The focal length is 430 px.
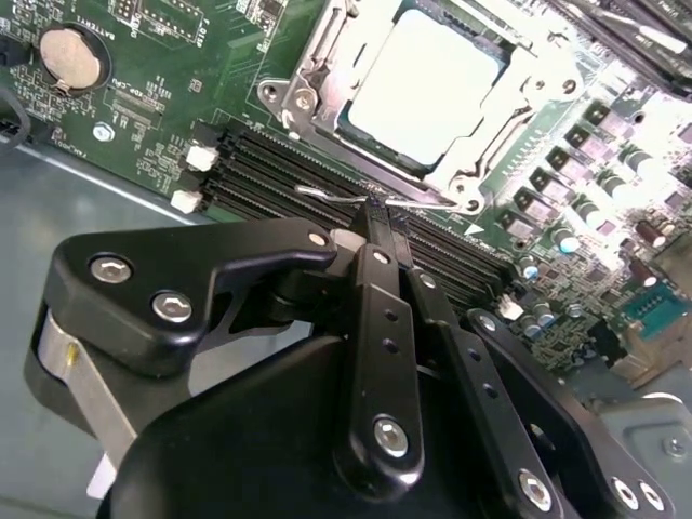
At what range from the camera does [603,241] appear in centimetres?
19.1

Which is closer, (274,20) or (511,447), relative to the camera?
(511,447)

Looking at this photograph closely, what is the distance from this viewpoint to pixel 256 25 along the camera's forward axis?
146 millimetres

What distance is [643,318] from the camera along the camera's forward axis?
0.208m

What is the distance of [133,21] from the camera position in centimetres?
14.7

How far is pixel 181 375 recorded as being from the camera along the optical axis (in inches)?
2.90

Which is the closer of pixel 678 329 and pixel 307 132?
pixel 307 132

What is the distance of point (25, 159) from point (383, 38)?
0.142m

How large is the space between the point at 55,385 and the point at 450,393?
0.074m

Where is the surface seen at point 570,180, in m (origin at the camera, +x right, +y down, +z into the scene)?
(0.089, -0.030, 0.168)

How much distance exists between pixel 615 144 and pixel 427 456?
0.505 ft

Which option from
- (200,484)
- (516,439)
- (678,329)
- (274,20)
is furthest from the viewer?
(678,329)

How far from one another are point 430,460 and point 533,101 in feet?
0.440

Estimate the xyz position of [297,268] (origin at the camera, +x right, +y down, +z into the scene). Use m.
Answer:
(-0.011, 0.003, 0.105)

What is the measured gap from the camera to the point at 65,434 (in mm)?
255

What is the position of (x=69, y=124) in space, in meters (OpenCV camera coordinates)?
(-0.109, -0.052, 0.168)

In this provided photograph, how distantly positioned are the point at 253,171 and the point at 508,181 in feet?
0.343

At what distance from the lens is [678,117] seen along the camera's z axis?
16.0cm

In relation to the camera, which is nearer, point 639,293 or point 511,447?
point 511,447

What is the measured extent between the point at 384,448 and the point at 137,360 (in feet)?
0.134

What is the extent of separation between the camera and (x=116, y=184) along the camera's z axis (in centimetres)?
17.7

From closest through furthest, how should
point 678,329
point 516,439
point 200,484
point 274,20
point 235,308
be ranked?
point 200,484 < point 516,439 < point 235,308 < point 274,20 < point 678,329

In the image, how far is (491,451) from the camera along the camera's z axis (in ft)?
0.224
